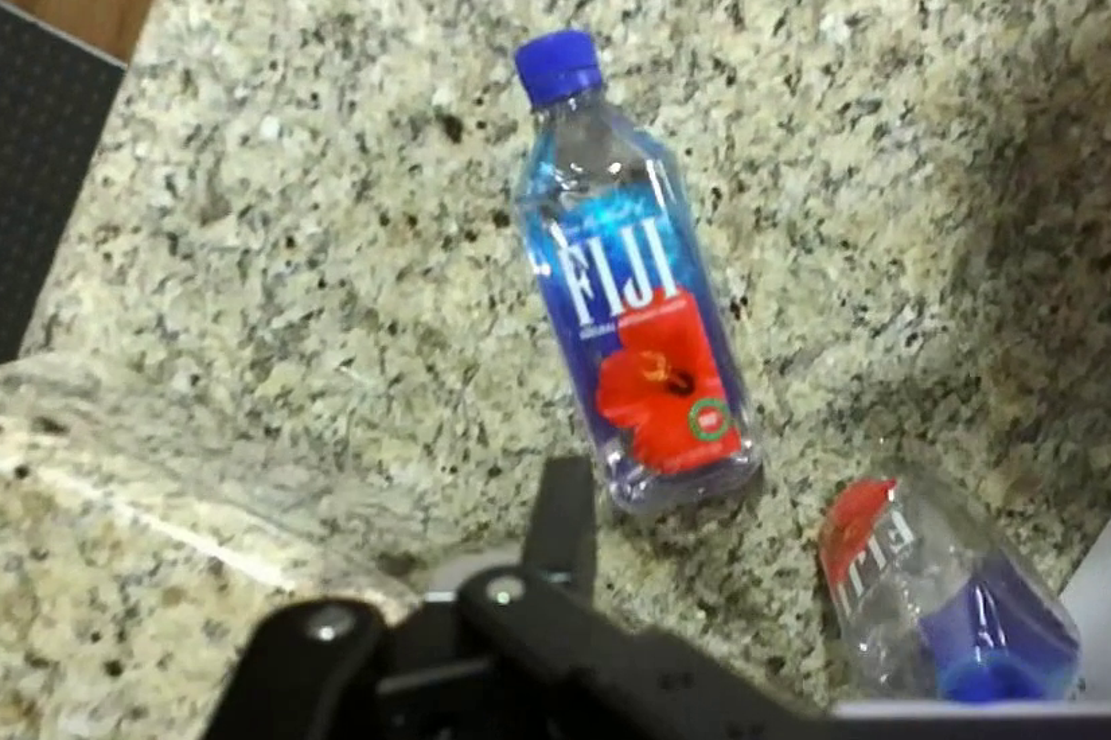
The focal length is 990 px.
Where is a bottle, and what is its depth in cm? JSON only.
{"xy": [954, 622], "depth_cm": 30.1}
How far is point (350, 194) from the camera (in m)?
0.416
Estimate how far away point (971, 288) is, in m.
0.418
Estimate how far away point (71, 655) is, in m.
0.333
